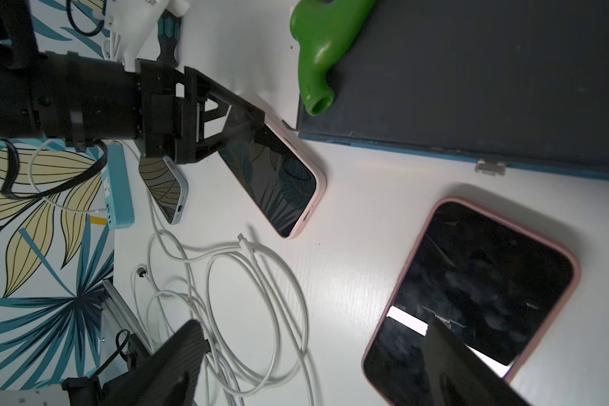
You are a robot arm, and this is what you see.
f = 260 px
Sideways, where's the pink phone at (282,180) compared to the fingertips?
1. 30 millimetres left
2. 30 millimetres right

1

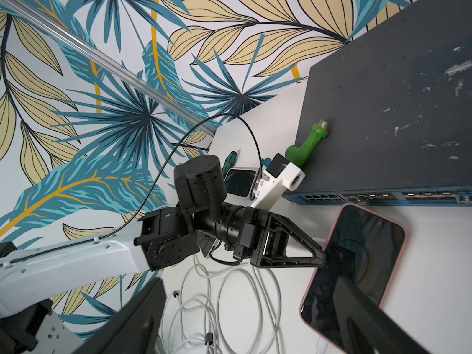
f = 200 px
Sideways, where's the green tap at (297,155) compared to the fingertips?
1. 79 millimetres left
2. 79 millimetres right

2

